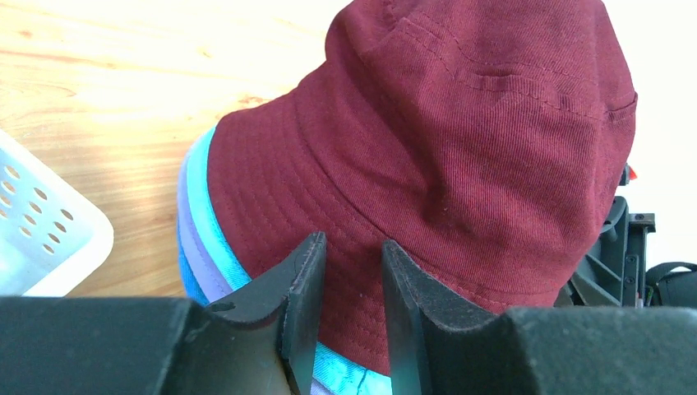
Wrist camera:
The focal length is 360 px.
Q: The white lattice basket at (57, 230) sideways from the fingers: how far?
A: Left by 0.159 m.
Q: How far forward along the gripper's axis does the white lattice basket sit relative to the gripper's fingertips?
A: 0.023 m.
